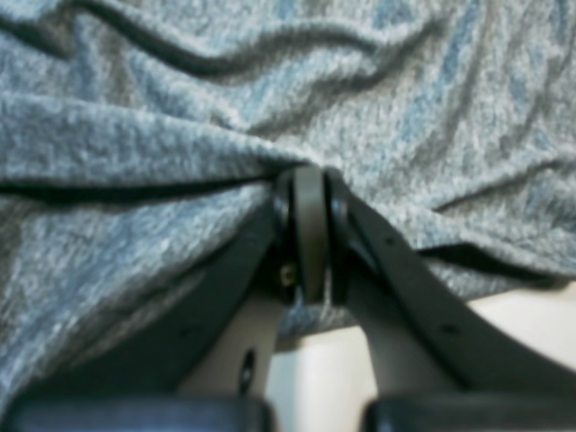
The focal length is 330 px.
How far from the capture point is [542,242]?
144 mm

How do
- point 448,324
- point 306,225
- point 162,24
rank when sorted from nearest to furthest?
point 448,324 < point 306,225 < point 162,24

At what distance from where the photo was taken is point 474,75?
156mm

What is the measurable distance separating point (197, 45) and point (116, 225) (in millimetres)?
75

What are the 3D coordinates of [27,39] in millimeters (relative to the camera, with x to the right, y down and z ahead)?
(-94, -64, 129)

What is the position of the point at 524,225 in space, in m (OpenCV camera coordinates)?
(0.114, 0.004, 0.147)

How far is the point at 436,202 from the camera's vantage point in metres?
0.13

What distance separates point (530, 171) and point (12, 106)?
0.21 meters

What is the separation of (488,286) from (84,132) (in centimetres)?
16.7

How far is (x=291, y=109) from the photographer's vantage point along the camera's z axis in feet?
0.44

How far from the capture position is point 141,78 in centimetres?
13.3

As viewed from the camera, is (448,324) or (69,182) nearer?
(448,324)

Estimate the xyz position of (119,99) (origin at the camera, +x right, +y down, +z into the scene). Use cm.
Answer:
(-6.3, -4.4, 13.0)

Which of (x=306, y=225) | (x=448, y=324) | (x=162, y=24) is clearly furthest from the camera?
(x=162, y=24)

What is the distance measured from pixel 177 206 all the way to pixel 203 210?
1.1cm

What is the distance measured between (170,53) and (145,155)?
0.04m

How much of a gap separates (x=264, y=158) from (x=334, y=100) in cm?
4.5

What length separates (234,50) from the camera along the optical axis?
0.432ft

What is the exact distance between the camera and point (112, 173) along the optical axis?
0.12 meters

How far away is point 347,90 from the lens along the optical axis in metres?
0.14

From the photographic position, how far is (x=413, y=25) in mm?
151

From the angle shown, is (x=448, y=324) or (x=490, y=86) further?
(x=490, y=86)

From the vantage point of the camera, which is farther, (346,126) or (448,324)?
(346,126)
